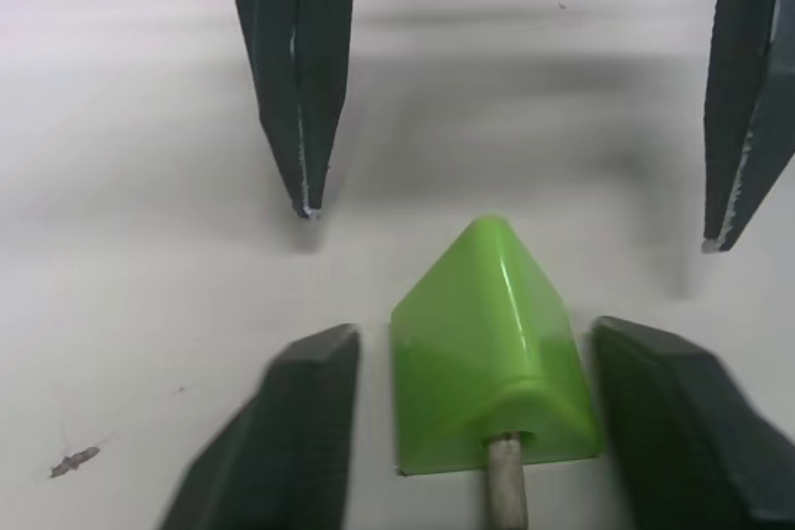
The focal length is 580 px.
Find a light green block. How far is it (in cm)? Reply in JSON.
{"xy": [487, 366], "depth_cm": 7.8}
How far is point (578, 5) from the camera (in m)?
0.17
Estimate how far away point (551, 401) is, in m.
0.08
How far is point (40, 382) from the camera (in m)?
0.10
